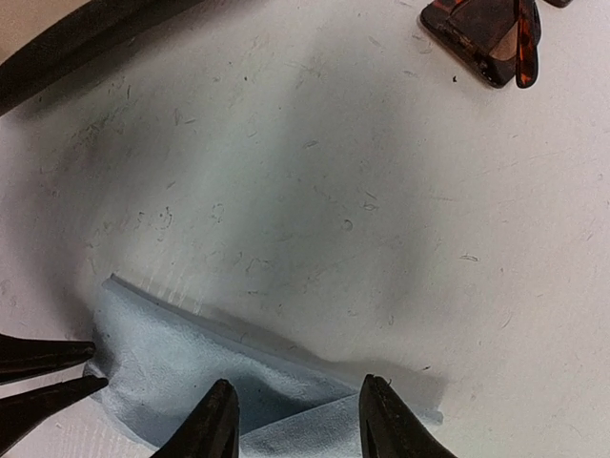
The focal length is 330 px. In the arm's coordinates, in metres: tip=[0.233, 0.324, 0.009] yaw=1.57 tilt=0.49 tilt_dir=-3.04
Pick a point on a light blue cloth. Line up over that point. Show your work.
Light blue cloth: pixel (162, 360)
Where the gripper would land: (302, 375)
Gap right in the picture ≈ -0.054 m
Gap up in the picture ≈ 0.002 m
Picture right, in the arm's axes = (cos(yaw), sin(yaw)) = (cos(1.57), sin(1.57)) = (0.001, 1.000)
Picture up, in the arm's axes = (-sin(yaw), cos(yaw)) = (-1.000, 0.001)
Move = gap right · picture right + gap up · picture up = -0.054 · (0.001, 1.000) + 0.002 · (-1.000, 0.001) = (-0.002, -0.054) m
New position = tip + move = (0.233, 0.324) + (-0.002, -0.054) = (0.231, 0.270) m
Length of the move = √((-0.002)² + (-0.054)²) = 0.054 m
Lined up before the move (within 0.02 m)? 0.054 ≥ 0.02, so no
